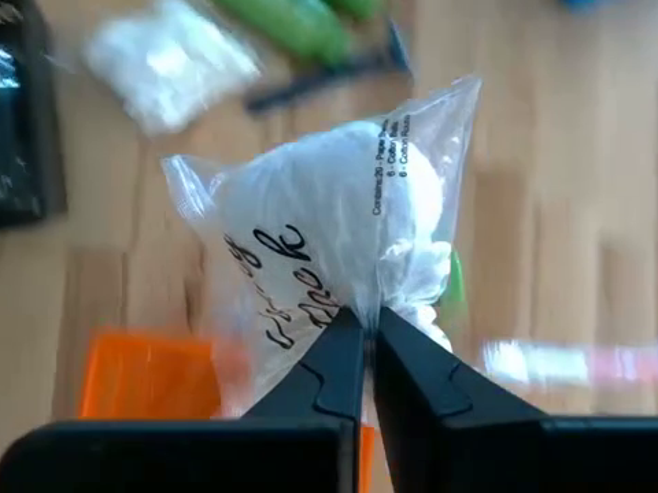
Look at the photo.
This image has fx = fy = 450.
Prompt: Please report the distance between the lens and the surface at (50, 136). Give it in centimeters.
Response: 26.9cm

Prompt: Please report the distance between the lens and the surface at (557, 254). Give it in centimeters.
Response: 30.1cm

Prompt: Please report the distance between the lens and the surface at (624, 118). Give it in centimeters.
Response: 31.4cm

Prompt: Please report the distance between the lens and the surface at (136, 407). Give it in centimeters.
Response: 23.0cm

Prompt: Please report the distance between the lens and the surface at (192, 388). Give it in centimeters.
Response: 23.3cm

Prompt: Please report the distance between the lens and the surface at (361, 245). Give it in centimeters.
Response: 10.3cm

